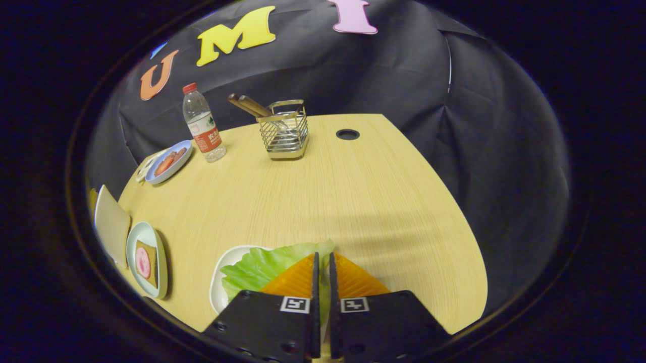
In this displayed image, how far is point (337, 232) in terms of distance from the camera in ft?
0.649

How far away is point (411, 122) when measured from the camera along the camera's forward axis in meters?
0.601

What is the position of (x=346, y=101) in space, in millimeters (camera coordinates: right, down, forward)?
(75, -376, 562)

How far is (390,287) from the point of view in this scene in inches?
5.30

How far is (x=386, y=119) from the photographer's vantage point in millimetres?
450

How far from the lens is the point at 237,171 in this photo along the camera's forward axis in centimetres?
29.9

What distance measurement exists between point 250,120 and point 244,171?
0.411m

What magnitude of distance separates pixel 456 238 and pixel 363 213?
157mm

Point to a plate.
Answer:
(151, 234)

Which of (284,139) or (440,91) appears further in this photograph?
(440,91)

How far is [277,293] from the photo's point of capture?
0.241ft

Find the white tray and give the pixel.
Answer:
(221, 282)

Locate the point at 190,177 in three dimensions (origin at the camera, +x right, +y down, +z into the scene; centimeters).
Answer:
(-33.9, -1.9, 29.0)

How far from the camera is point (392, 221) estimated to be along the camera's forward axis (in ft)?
0.674

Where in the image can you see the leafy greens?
(262,267)

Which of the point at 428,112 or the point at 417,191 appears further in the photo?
the point at 428,112

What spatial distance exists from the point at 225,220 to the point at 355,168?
9.47 inches

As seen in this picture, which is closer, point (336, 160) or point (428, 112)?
point (336, 160)

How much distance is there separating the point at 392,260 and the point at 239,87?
0.739 meters

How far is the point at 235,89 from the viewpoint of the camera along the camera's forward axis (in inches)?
17.81
